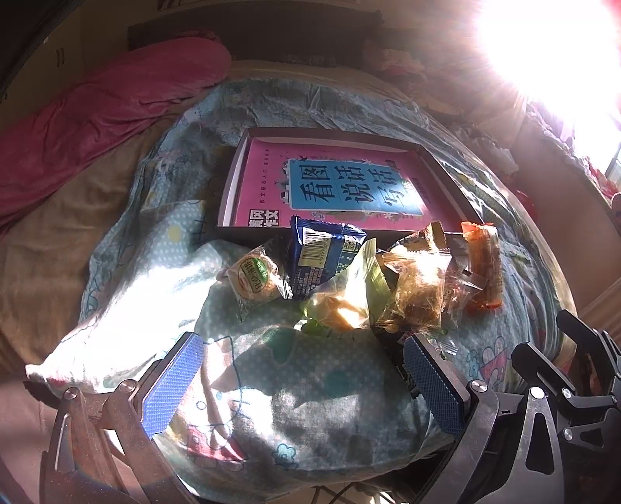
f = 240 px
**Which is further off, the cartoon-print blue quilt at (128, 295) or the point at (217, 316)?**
the point at (217, 316)

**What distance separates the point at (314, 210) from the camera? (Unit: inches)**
10.2 inches

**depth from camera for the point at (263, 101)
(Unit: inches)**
19.3 inches

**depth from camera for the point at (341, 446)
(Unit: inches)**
5.7 inches

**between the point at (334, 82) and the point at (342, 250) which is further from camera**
the point at (334, 82)

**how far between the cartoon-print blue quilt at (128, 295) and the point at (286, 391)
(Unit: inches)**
5.0 inches

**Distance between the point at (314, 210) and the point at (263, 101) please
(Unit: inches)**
17.1 inches

